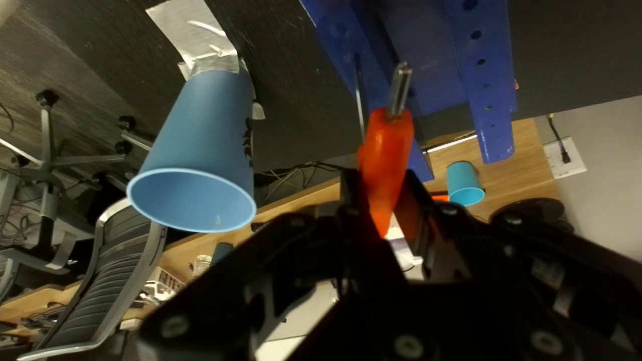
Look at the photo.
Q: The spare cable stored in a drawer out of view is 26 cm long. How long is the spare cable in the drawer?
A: The spare cable is 26 cm long.
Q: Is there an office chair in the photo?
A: Yes, there is.
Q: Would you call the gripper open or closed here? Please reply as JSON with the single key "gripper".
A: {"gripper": "closed"}
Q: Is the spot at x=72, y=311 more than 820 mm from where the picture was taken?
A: Yep.
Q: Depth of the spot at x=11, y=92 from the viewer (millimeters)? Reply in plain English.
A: It's roughly 1628 mm from the lens.
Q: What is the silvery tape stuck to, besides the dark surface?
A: The silvery tape is stuck to the large blue cup.
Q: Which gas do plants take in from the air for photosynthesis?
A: Carbon dioxide
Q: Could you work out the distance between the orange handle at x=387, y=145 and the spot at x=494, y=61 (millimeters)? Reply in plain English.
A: They're about 135 mm apart.
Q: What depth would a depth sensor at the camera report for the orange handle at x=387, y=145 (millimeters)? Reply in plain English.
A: Maybe 136 mm.
